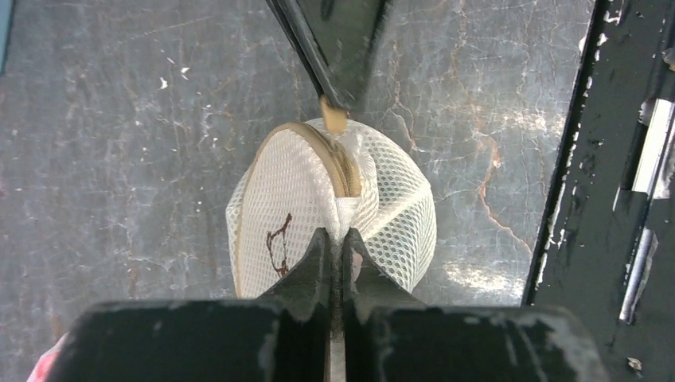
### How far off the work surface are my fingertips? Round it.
I'd estimate 15 cm.

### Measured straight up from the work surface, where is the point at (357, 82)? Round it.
Its height is 16 cm.

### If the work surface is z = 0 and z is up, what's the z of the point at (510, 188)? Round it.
Its height is 0 cm.

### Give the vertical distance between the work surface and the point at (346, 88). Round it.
Its height is 16 cm.

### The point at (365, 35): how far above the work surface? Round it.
It's 16 cm up.

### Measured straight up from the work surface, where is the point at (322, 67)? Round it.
It's 17 cm up.

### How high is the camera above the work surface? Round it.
The camera is at 29 cm.

